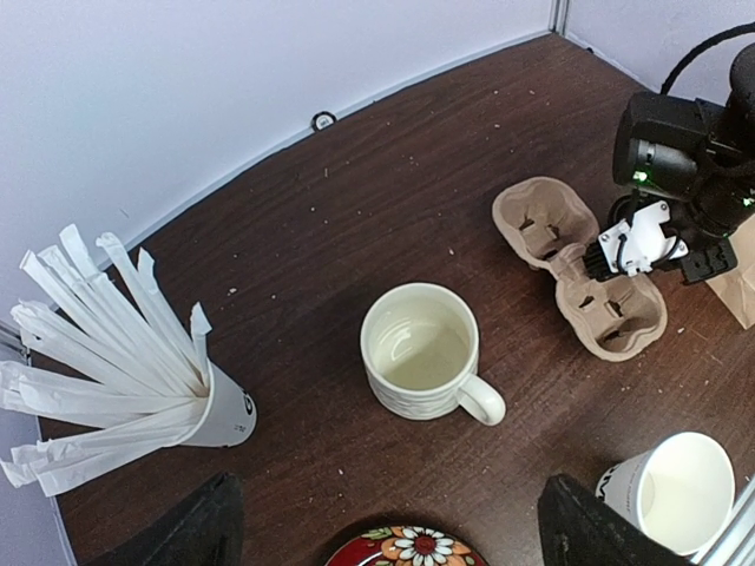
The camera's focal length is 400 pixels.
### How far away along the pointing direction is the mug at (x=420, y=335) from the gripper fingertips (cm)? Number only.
24.8

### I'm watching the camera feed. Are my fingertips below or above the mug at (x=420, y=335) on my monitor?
below

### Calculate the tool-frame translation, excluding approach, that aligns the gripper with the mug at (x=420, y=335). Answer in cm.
2.5 right, then 9.4 down

